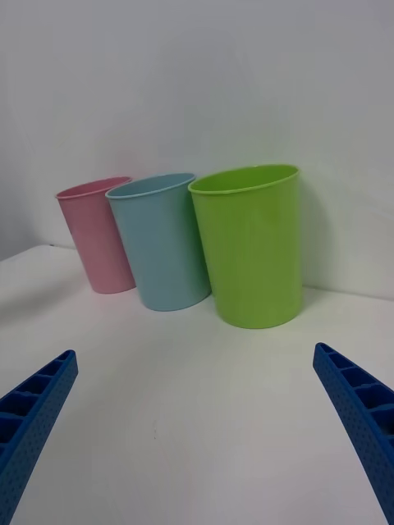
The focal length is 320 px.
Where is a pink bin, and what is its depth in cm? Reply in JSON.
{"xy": [99, 234], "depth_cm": 64.1}
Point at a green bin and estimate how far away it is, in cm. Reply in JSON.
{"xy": [253, 245], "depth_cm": 44.0}
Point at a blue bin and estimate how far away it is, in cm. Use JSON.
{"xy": [162, 242], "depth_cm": 53.6}
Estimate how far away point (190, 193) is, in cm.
49.5
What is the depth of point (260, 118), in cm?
50.4
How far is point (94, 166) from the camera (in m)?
0.782
